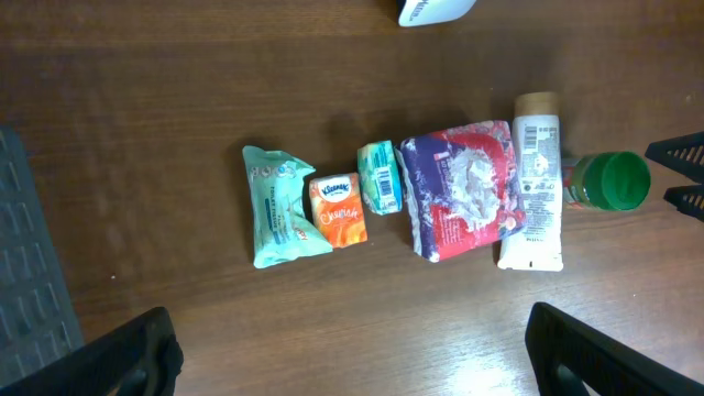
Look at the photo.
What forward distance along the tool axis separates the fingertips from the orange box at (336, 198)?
27.4 centimeters.
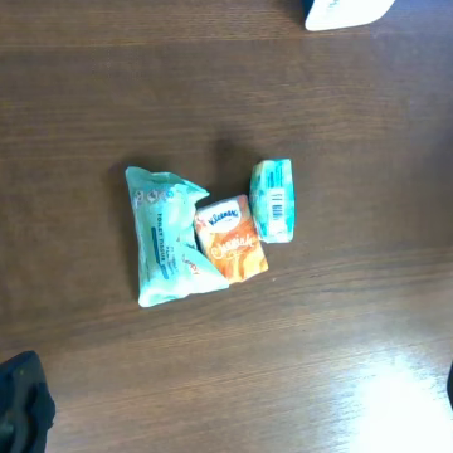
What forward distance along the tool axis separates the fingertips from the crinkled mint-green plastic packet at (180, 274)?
23.1 centimeters.
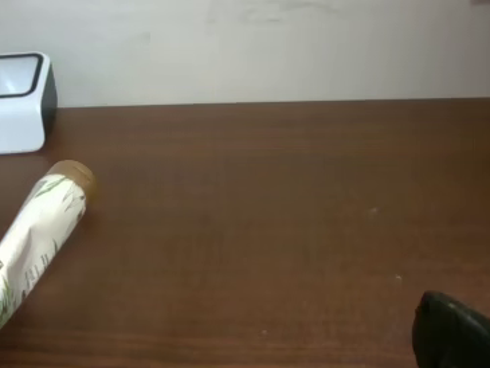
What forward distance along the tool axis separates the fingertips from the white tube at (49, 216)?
21.2 centimeters.
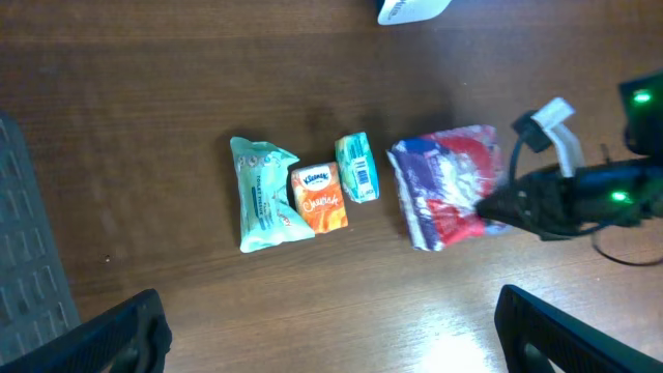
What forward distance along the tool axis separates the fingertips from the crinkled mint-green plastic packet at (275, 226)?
23.1 centimeters.
